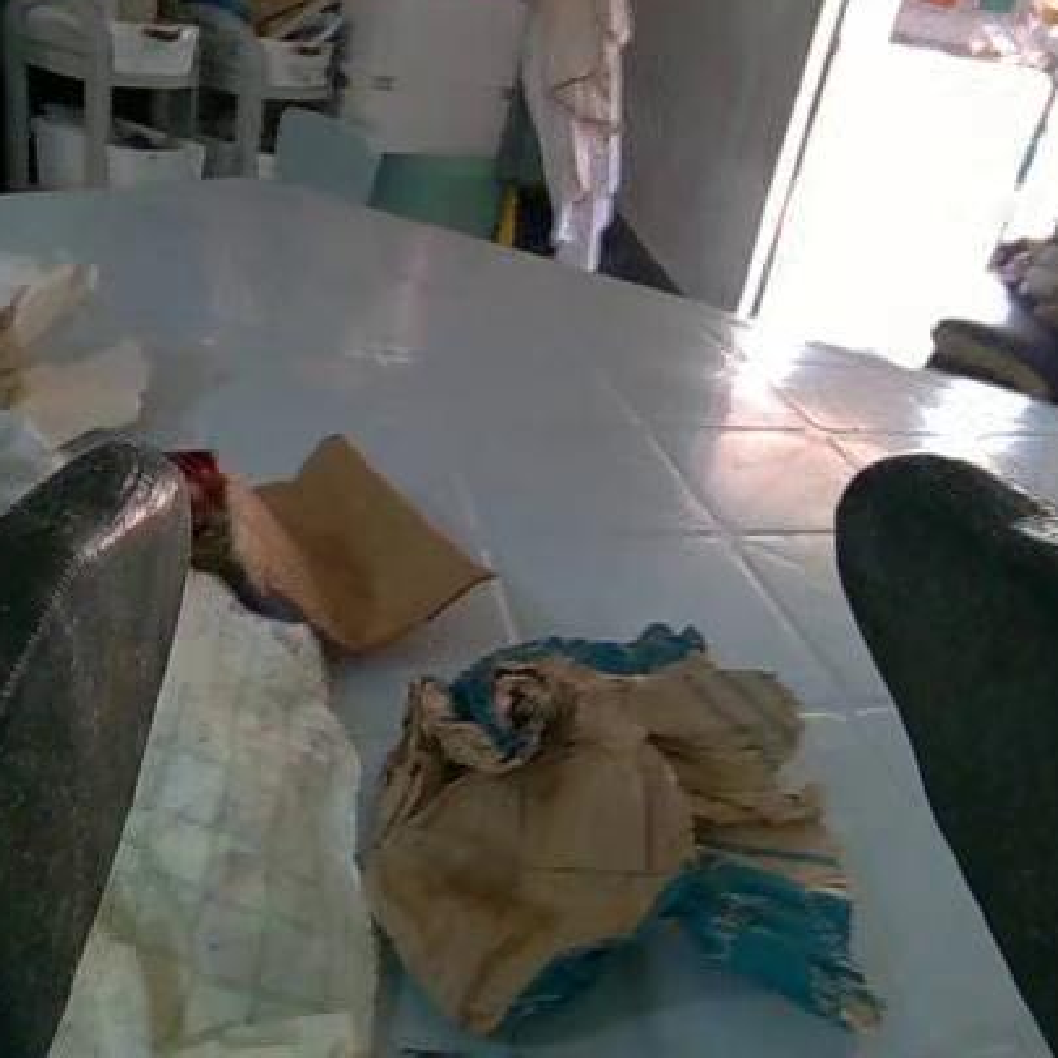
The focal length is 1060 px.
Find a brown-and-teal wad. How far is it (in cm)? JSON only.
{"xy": [599, 837], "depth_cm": 20.6}
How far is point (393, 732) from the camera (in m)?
0.27
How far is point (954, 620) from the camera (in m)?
0.08
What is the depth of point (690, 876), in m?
0.21
